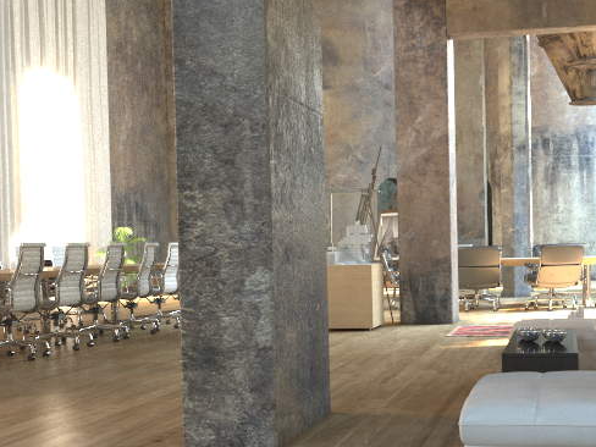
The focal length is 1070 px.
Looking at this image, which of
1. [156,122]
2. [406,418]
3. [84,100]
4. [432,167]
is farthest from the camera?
[156,122]

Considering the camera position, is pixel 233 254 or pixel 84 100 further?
pixel 84 100

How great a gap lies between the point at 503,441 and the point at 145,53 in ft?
77.9

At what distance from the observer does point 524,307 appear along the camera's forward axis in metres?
15.2

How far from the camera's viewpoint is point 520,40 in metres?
18.2

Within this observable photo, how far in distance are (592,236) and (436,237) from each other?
13761mm

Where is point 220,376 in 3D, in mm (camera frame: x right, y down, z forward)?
(-351, 699, 4876)

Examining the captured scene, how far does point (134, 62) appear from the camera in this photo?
2576cm

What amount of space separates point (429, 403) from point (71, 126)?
55.6 feet

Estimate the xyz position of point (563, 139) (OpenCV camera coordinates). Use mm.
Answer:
(6240, -1959, 25051)

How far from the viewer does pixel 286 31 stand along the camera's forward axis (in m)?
5.19

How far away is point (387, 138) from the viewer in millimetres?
26669

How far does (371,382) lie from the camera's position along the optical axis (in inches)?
281

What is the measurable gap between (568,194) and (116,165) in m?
10.5

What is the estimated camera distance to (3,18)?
19.5 m

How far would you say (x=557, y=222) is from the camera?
82.1 feet

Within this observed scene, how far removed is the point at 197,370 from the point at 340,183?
21.6 metres

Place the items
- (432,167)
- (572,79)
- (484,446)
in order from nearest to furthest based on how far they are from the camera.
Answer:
1. (484,446)
2. (432,167)
3. (572,79)

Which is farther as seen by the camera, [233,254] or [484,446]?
[233,254]

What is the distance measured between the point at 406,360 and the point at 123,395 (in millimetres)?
2511

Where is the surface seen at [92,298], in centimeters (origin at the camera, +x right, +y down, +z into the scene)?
(-214, 79, 1130)

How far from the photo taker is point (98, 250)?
22.4m

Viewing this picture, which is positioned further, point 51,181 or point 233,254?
point 51,181
